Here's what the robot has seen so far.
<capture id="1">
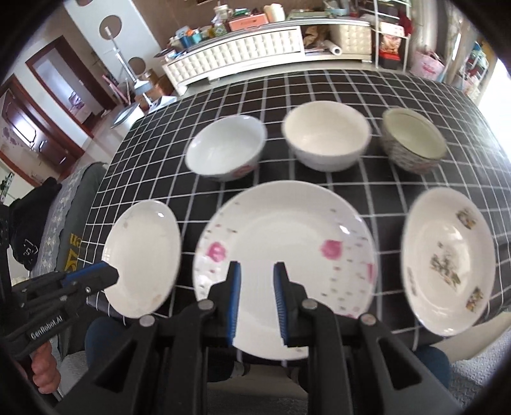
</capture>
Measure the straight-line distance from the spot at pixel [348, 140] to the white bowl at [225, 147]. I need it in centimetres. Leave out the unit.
18.1
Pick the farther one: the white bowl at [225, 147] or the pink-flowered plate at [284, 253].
white bowl
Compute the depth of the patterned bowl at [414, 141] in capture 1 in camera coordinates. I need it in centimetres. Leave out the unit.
20.9
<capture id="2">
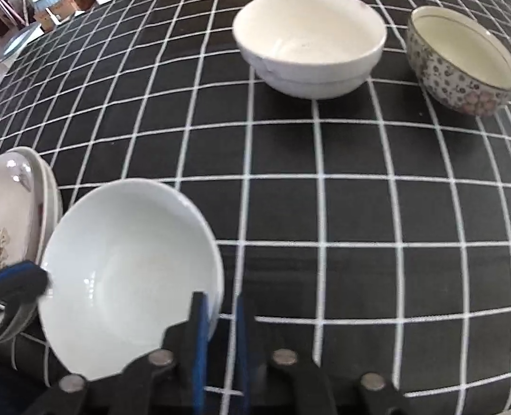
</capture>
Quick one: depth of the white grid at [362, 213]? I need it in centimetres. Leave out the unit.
17.7
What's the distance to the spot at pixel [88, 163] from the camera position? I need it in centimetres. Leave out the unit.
22.9
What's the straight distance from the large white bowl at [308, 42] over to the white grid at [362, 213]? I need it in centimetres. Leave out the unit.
15.8
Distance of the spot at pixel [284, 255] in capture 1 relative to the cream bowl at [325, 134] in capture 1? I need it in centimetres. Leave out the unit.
18.2
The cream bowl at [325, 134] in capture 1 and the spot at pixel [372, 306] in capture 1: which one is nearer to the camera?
spot at pixel [372, 306] in capture 1
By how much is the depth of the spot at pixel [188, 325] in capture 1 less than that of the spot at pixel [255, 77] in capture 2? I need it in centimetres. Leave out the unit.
17.2
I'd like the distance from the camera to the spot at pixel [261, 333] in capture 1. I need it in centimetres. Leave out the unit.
17.2
